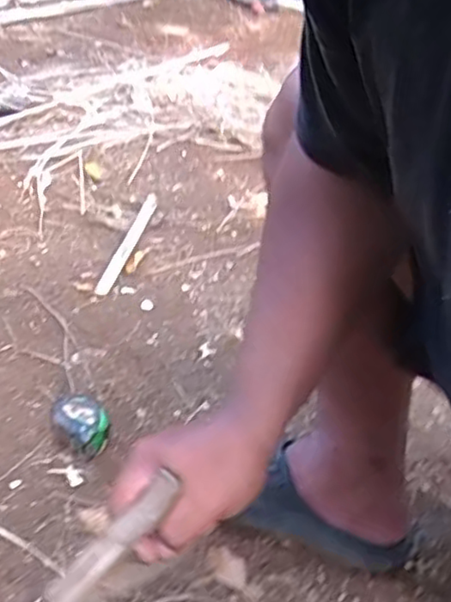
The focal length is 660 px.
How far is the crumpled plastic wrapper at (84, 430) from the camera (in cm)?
86.6
